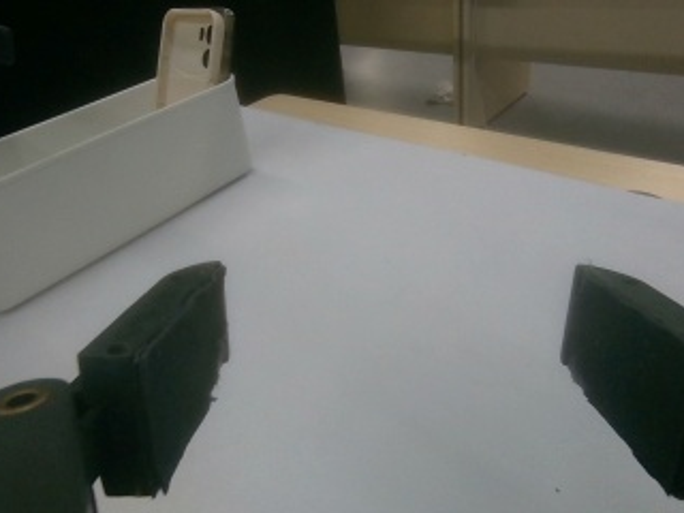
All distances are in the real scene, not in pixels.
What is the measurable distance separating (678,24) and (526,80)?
3.001ft

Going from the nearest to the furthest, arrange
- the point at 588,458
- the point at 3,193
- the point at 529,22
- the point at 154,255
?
the point at 588,458, the point at 3,193, the point at 154,255, the point at 529,22

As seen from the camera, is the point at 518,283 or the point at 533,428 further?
the point at 518,283

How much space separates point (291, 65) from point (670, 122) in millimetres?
1507

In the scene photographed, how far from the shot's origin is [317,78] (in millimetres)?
1472

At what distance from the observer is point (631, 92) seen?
6.778ft

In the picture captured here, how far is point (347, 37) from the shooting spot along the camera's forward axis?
81.15 inches

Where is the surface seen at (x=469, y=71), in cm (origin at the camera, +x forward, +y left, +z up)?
(178.9, -49.5, 71.9)

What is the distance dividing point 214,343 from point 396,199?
1.071ft

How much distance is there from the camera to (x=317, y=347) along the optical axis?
286 mm

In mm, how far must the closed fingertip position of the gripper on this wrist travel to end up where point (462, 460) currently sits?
145

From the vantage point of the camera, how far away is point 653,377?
71 millimetres

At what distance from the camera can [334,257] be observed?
352 millimetres

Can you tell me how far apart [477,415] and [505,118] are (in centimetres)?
205.3

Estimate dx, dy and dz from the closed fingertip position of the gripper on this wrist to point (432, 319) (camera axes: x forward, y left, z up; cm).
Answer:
(17.7, -4.5, -3.3)

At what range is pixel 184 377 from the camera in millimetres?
77

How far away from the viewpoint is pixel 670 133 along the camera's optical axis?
1.735 metres

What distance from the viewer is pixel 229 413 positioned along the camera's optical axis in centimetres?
25.8

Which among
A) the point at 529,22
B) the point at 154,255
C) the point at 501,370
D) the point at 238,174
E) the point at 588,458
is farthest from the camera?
the point at 529,22

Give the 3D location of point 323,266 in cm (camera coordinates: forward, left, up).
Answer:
(34.5, 1.3, -0.7)

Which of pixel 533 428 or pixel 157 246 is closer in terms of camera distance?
pixel 533 428

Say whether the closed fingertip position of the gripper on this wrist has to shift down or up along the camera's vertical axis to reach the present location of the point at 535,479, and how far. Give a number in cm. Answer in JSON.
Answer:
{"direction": "down", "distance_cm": 9.3}

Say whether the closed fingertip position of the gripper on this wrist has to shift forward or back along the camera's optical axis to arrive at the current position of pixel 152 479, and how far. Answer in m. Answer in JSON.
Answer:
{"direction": "back", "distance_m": 0.043}

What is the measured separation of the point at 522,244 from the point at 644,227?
0.087 meters

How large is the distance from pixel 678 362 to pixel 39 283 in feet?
1.345

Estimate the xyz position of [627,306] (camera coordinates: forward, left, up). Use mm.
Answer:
(76, -48, -8)

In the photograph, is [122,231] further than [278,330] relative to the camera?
Yes
